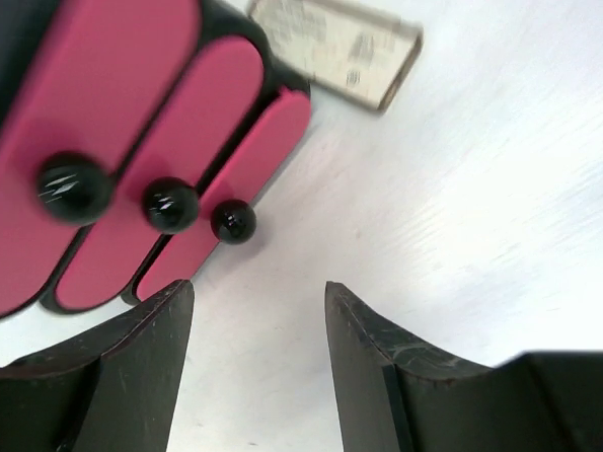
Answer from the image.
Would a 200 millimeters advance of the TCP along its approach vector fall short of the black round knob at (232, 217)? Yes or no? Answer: No
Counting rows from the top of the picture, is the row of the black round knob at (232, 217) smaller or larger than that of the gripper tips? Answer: Smaller
